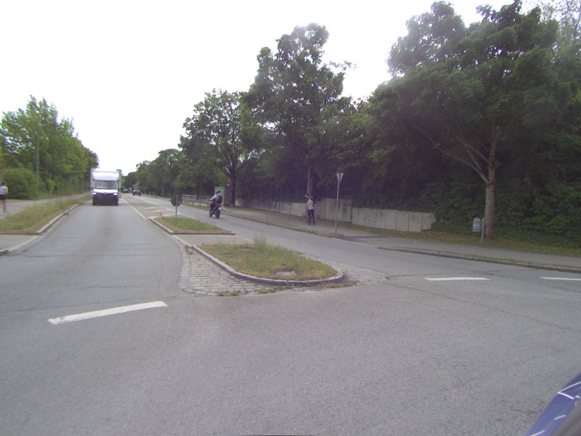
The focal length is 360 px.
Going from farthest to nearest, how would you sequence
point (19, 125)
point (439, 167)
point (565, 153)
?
point (19, 125)
point (439, 167)
point (565, 153)

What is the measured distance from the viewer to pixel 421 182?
20695 mm

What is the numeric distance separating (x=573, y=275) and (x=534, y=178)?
30.4 ft

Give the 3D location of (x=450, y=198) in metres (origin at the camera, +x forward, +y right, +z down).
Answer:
(17.79, 7.78, -0.92)

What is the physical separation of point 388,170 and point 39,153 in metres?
42.5

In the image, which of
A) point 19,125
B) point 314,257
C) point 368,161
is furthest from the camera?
point 19,125

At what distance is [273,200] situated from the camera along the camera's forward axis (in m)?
38.6

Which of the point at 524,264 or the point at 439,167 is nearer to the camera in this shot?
the point at 524,264

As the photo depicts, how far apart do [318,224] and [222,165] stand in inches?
799

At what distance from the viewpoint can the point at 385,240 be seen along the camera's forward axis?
1493cm

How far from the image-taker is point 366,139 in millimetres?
19674

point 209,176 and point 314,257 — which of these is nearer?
point 314,257

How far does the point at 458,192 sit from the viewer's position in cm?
1902

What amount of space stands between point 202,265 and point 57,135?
43.7 metres

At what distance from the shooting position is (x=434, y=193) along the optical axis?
61.3 feet

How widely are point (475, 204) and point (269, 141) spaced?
12693 millimetres

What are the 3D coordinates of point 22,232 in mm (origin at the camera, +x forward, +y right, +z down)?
(10835, -8219, 421)

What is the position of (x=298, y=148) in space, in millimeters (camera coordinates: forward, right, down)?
(25949, 554, -4807)

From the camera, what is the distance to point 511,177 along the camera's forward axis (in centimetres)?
1703

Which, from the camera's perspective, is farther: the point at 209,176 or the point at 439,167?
the point at 209,176

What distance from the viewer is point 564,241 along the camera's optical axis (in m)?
14.4

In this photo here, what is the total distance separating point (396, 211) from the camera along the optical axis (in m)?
21.2

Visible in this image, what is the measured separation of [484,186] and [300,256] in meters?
12.7
